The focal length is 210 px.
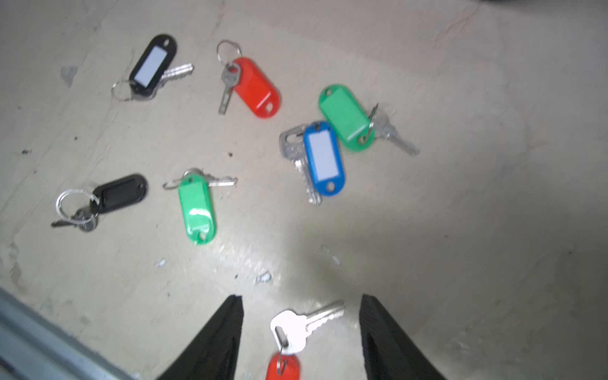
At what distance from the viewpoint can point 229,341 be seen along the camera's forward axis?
0.08 meters

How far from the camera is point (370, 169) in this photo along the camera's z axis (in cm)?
14.6

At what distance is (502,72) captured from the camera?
13.8 cm

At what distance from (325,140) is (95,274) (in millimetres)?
204

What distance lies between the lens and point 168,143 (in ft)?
0.54

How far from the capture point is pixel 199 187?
15.6cm

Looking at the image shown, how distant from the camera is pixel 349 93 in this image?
0.479ft

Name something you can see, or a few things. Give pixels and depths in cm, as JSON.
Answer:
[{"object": "silver key", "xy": [295, 327], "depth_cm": 14.8}]

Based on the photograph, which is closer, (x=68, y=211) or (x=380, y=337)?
(x=380, y=337)

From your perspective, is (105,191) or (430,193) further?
(105,191)

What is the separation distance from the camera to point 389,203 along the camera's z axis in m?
0.14

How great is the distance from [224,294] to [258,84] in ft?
0.47

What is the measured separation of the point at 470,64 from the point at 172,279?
25.2 cm

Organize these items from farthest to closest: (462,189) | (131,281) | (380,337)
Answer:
(131,281), (462,189), (380,337)

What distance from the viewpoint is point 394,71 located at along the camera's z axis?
0.482 ft

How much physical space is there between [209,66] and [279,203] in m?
0.11

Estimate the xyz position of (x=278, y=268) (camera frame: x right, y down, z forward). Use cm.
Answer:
(-1.5, 5.3, 15.1)

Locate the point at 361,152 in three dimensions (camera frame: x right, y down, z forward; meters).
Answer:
(0.042, -0.023, 0.147)
